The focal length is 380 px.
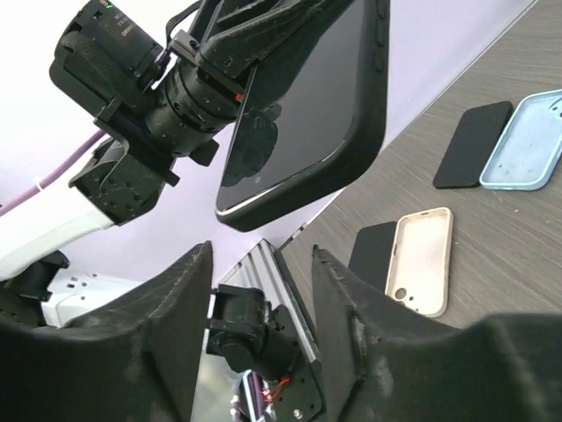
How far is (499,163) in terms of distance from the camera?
488mm

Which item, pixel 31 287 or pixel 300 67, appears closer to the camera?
pixel 300 67

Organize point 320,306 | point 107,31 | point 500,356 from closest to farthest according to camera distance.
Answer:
point 500,356 → point 320,306 → point 107,31

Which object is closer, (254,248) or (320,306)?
(320,306)

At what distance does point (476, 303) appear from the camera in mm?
404

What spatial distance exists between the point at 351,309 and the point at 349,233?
545 mm

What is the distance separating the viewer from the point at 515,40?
622 mm

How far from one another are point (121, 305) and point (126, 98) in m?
0.219

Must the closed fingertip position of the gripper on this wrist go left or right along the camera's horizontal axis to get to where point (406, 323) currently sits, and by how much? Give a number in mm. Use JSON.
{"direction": "right", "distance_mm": 33}

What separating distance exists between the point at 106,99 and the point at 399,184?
18.25 inches

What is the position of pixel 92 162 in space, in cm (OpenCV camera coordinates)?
(-16.1, -4.2, 31.7)

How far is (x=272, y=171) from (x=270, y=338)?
0.410 m

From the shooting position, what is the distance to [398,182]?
2.019 feet

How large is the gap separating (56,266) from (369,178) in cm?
50.0

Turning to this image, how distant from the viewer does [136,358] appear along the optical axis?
2.54 inches

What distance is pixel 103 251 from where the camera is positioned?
0.730 metres

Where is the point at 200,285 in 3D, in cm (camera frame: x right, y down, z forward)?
(-2.6, 2.4, 12.4)

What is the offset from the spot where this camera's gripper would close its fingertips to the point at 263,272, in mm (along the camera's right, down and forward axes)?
(-25, 101, 579)

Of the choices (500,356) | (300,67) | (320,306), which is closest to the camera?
(500,356)

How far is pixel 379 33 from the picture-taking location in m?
0.121

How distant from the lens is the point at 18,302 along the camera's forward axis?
39.9cm

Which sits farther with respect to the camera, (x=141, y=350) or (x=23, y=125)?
(x=23, y=125)

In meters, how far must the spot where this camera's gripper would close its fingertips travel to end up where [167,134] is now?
0.169

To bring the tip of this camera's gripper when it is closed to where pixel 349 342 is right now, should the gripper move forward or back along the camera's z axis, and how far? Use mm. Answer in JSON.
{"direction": "back", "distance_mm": 67}

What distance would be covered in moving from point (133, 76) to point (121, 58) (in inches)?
0.52

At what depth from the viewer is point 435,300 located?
43.4 centimetres

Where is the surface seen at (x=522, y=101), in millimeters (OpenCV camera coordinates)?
(322, -146, 514)
